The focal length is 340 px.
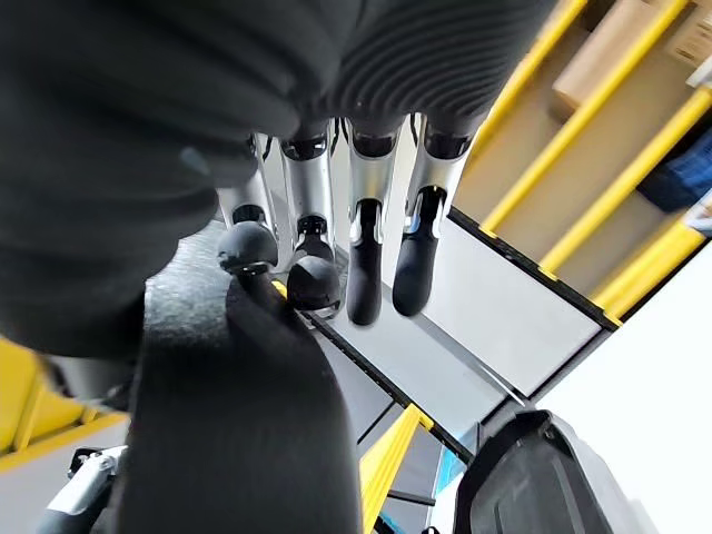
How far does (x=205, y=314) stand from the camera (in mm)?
87

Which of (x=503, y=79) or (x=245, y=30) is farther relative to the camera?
(x=503, y=79)

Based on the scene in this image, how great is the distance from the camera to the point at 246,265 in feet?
0.338

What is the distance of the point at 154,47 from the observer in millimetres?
40

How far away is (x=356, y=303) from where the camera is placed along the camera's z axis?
151mm

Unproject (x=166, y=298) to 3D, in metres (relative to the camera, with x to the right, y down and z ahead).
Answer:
(-0.046, 0.004, 0.085)

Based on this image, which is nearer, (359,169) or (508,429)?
(359,169)

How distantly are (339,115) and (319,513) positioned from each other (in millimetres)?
84

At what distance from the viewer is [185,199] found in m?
0.064

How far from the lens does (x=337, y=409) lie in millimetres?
88

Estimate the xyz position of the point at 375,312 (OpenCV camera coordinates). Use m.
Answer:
(0.014, 0.014, 0.154)

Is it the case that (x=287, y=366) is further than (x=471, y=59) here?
Yes

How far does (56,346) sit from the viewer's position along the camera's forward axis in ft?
0.223

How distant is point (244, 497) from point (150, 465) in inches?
0.72

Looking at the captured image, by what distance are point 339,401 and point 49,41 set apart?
0.284ft

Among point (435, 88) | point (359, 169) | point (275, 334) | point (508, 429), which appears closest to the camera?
point (435, 88)

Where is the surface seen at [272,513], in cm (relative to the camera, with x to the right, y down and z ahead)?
(-1.5, 4.6, 6.7)

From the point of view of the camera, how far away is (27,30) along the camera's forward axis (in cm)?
3.5

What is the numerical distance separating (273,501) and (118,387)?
46 mm

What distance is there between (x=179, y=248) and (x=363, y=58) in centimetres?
7.1

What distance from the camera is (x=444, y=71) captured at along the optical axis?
2.47 inches

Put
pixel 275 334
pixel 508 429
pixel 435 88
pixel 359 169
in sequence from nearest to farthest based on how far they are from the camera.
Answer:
pixel 435 88 → pixel 275 334 → pixel 359 169 → pixel 508 429

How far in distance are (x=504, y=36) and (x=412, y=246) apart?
7.7cm
